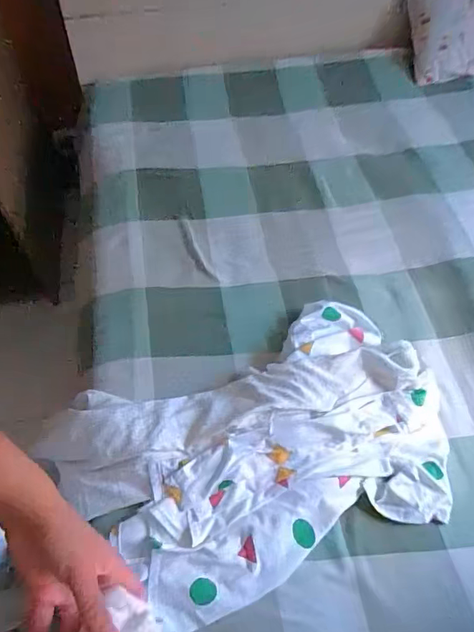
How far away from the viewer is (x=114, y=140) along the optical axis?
1.263m

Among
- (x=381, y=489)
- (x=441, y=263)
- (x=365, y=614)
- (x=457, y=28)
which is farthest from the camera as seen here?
(x=457, y=28)

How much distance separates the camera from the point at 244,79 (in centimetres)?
145.1

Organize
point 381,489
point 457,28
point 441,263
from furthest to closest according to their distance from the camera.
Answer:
point 457,28 → point 441,263 → point 381,489

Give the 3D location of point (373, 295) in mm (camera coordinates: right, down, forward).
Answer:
(289, -39, 1008)

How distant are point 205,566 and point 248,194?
92.0 cm

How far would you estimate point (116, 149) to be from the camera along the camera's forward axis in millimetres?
1265

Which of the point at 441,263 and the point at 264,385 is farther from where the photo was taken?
the point at 441,263

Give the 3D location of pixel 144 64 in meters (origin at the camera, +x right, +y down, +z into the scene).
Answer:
(-0.283, -0.751, 1.445)

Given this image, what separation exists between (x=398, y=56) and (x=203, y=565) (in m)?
1.426

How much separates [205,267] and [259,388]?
40.4cm

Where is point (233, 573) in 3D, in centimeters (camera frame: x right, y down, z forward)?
(-0.7, 38.4, 66.1)

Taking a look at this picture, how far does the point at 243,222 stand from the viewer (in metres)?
1.108

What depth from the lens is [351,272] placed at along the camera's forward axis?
3.369 feet

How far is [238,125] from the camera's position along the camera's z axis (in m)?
1.371

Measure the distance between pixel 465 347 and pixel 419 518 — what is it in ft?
1.174

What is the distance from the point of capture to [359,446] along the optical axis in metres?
0.755

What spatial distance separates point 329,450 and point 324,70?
1.182m

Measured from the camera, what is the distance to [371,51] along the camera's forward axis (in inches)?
55.74

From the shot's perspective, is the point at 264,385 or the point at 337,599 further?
the point at 264,385

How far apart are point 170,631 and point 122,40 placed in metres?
1.436

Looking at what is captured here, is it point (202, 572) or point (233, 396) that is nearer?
point (202, 572)

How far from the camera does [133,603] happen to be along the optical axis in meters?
0.367
